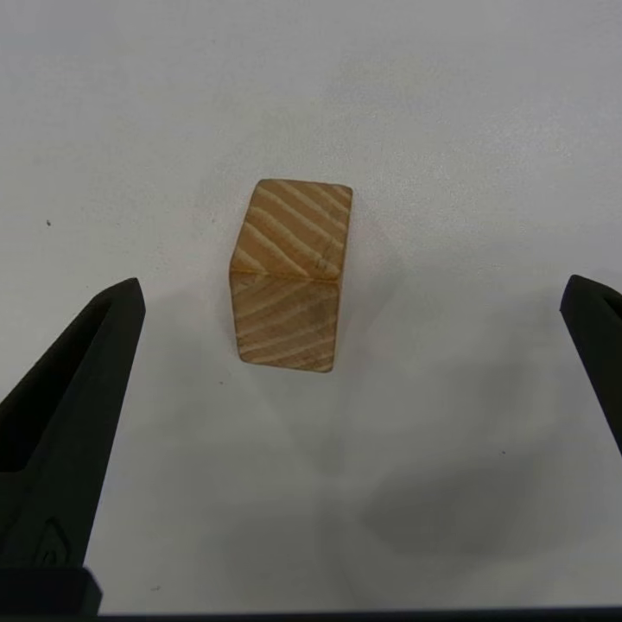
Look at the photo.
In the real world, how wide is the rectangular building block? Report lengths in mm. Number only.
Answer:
25
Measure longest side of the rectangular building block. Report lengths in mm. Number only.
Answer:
47
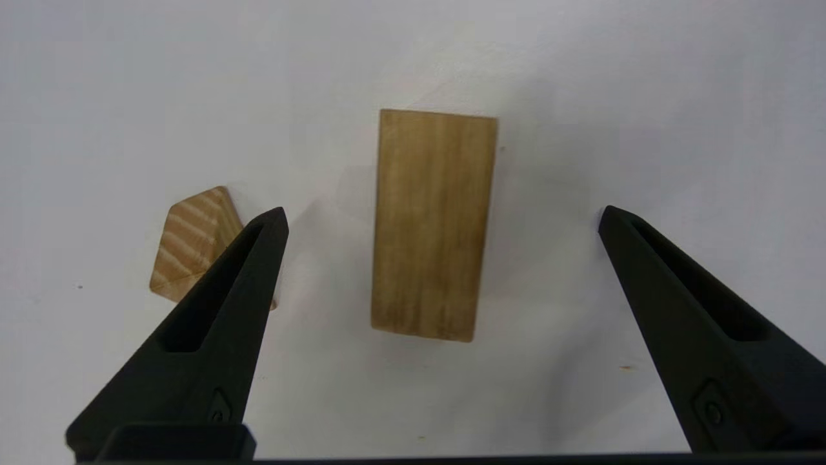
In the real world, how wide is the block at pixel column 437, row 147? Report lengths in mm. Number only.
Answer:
28
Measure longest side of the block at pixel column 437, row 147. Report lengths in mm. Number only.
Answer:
58
